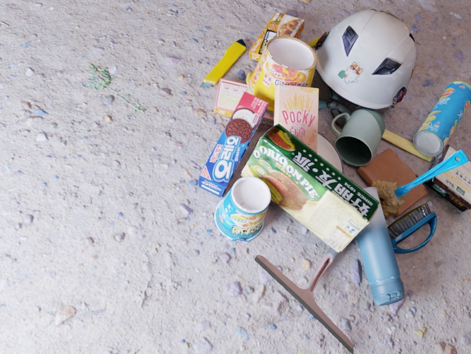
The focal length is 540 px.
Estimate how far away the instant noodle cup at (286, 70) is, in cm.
111.6
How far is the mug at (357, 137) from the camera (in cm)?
114.4
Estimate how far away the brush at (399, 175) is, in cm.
103.3
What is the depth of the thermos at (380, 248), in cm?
102.2
